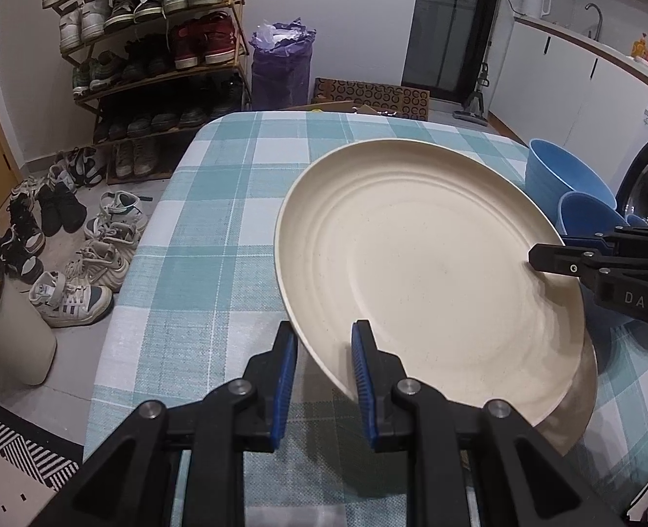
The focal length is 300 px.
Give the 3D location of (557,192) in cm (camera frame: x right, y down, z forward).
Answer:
(29.1, -8.4, 28.2)

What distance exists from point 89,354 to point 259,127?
71.1 centimetres

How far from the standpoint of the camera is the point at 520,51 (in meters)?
1.230

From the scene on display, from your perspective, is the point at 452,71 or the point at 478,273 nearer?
the point at 478,273

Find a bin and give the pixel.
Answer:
(5, 332)

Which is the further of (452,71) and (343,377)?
(452,71)

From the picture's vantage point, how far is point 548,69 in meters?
1.057

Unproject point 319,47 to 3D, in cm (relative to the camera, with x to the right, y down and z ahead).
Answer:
(-1.8, -82.3, 93.3)

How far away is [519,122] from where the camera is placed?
1442 mm

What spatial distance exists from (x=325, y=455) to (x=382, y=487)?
45 millimetres

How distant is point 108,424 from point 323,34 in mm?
1237

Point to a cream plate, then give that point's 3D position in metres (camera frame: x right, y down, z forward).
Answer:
(416, 269), at (0.051, 0.003, 0.161)

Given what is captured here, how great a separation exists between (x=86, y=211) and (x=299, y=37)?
0.991m

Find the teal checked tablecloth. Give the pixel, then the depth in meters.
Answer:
[240,200], 0.323 meters

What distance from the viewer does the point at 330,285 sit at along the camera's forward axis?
0.146 m

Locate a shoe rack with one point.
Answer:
(151,25)

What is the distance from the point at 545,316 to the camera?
0.149 m

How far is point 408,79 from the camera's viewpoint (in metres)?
1.640

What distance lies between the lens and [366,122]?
0.484 m

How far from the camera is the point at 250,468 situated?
15.8cm

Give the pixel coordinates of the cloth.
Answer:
(625, 407)
